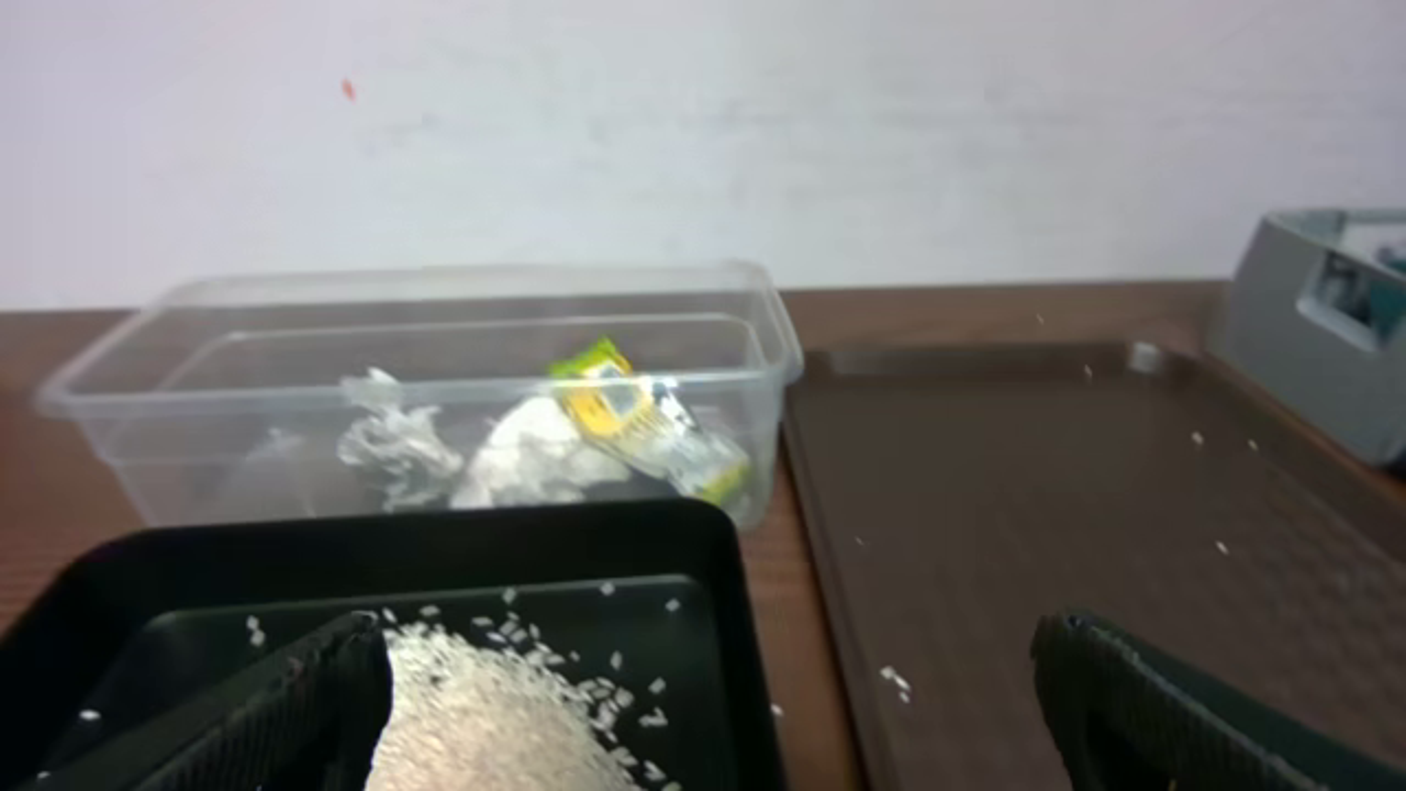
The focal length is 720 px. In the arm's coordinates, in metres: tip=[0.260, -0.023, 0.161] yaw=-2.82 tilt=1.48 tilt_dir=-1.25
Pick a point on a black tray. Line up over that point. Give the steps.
Black tray: pixel (128, 636)
Spot straight below the gripper: below the picture
Error right in the picture ≈ -0.242 m
Error up in the picture ≈ 0.140 m
Picture right, in the arm's axes = (cos(yaw), sin(yaw)) = (cos(-2.82), sin(-2.82)) = (-0.949, -0.316)
Picture up, in the arm's axes = (-sin(yaw), cos(yaw)) = (0.316, -0.949)
Move = error right · picture right + error up · picture up = -0.242 · (-0.949, -0.316) + 0.140 · (0.316, -0.949) = (0.274, -0.056) m
Target = tip + move = (0.260, -0.023) + (0.274, -0.056) = (0.534, -0.079) m
Length of the move = √(0.274² + (-0.056)²) = 0.280 m
Lined up before moving (within 0.02 m)? 0.280 ≥ 0.02, so no
